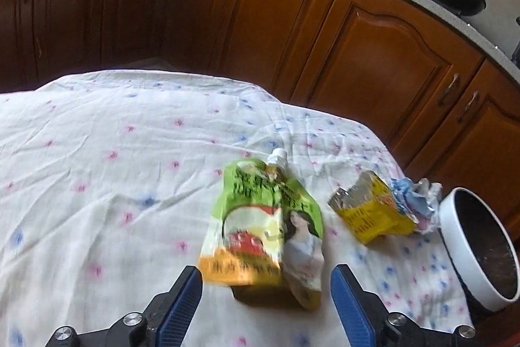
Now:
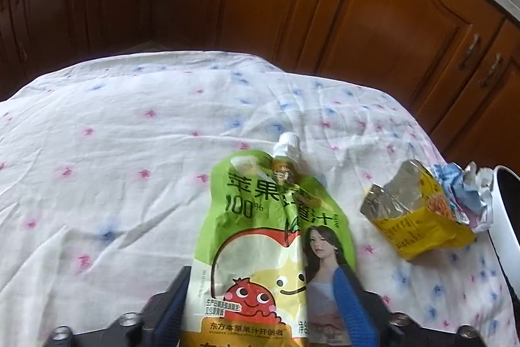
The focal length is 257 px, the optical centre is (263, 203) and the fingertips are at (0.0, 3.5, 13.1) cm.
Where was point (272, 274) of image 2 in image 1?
[262, 229]
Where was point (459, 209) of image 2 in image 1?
[409, 211]
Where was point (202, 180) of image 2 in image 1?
[218, 173]
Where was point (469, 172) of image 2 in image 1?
[421, 185]
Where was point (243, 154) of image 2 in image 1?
[246, 160]
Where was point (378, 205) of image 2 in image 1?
[343, 203]
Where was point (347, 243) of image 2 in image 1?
[318, 224]
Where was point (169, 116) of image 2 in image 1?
[193, 127]
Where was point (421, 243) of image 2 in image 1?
[373, 229]
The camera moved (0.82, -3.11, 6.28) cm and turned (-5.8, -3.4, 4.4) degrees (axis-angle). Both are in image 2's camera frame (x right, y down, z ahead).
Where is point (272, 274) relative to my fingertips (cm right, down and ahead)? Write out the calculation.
In image 1: (262, 229)
Lens distortion: small
Without the rotation = (262, 229) rotated by (5.8, 3.4, -4.4) degrees = (278, 202)
Parallax in y = 202 − 274 = -72 px
Pixels from centre = 202 − 203 = -1 px
Depth = (focal length × move down − pixels from centre × move ahead) / parallax = (257 × (-3.11) − (-1) × 6.28) / (-72) = (-799.27 − (-6.28)) / (-72) = -792.99 / (-72) = 11.0 cm
Right of the camera = (x − centre x) × depth / focal length = (272 − 263) × 11.0 / 257 = 0.4 cm
Down from the camera = (y − centre y) × depth / focal length = (274 − 203) × 11.0 / 257 = 3.0 cm
Offset = (right, down, depth) − fingertips = (0.4, 3.0, 11.0) − (0.0, 3.5, 13.1) = (0.4, -0.5, -2.1) cm
Between the fingers? yes
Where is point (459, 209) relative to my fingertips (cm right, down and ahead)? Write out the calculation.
In image 1: (409, 211)
Lens distortion: large, but it has little effect on this depth
Without the rotation = (409, 211) rotated by (5.8, 3.4, -4.4) degrees = (430, 172)
Parallax in y = 172 − 209 = -37 px
Pixels from centre = 172 − 203 = -31 px
Depth = (focal length × move down − pixels from centre × move ahead) / parallax = (257 × (-3.11) − (-31) × 6.28) / (-37) = (-799.27 − (-194.68)) / (-37) = -604.59 / (-37) = 16.3 cm
Right of the camera ≈ 15.8 cm
Down from the camera ≈ 0.5 cm
Offset = (right, down, depth) − fingertips = (15.8, 0.5, 16.3) − (0.0, 3.5, 13.1) = (15.8, -3.0, 3.2) cm
Between the fingers? no
